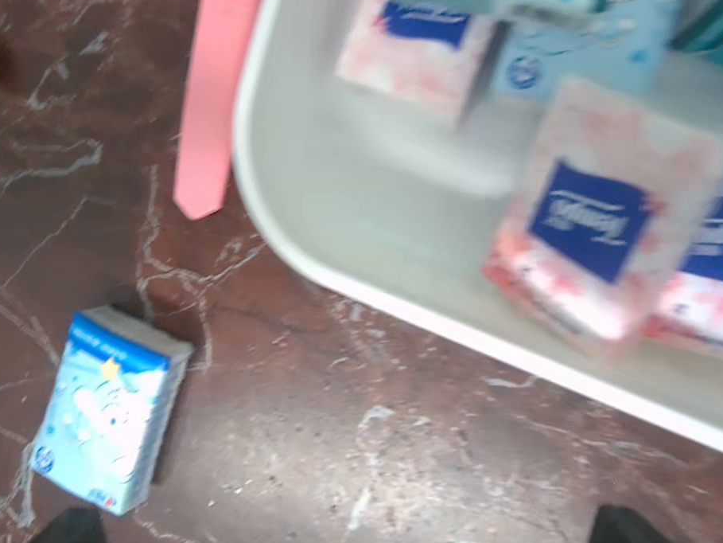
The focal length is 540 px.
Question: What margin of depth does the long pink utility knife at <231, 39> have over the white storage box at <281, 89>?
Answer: That's about 33 millimetres.

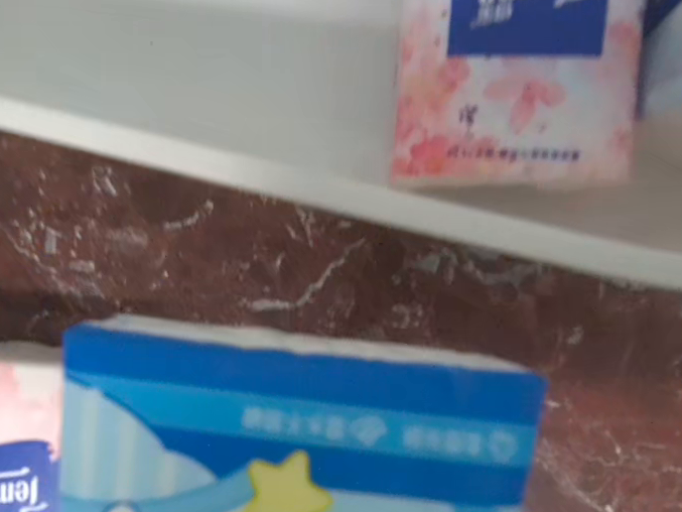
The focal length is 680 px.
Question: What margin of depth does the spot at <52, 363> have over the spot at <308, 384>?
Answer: That's about 100 millimetres.

